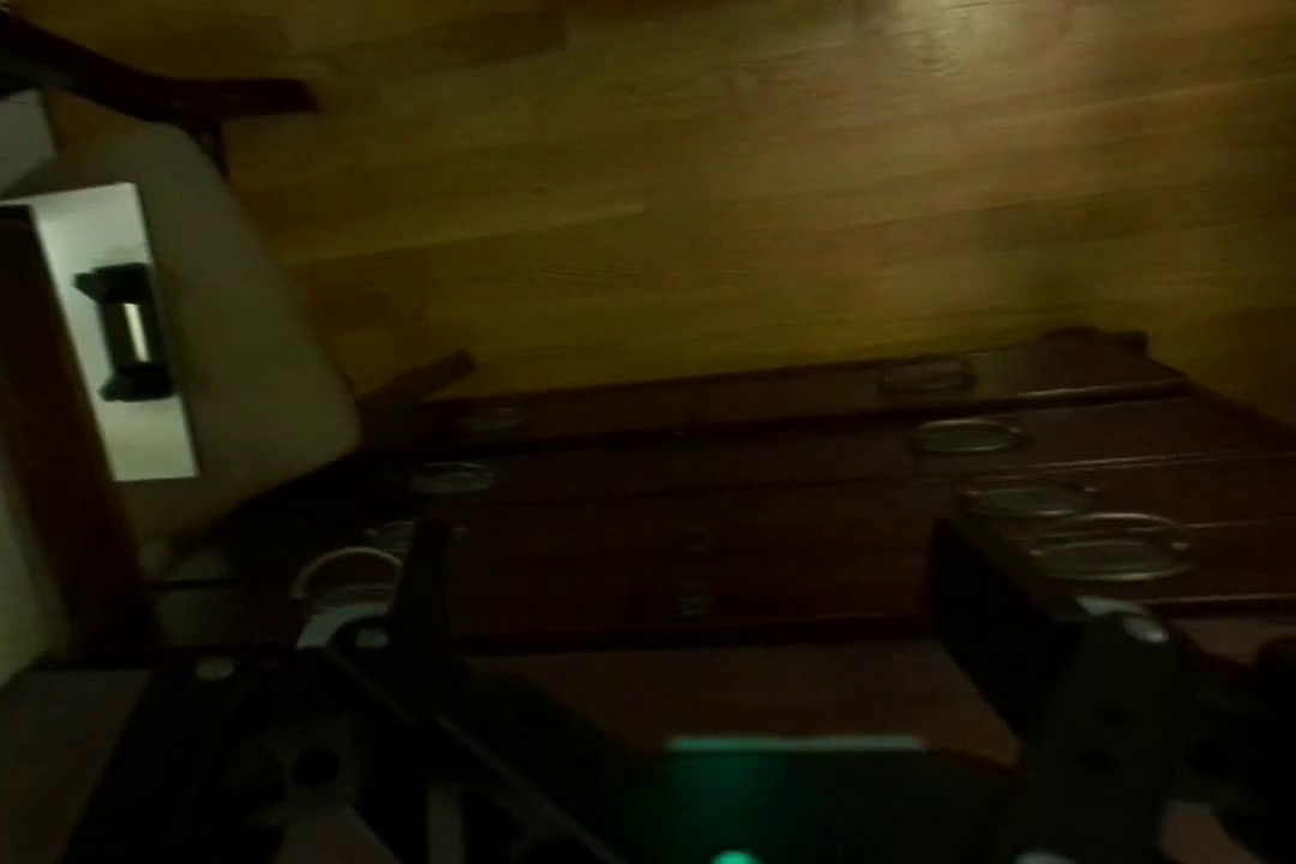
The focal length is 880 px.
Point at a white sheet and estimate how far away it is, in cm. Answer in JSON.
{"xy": [157, 444], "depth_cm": 93.0}
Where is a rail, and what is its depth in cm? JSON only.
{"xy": [47, 437], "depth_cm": 66.4}
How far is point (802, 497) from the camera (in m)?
0.769
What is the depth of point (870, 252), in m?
1.213
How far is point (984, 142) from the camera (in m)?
1.155
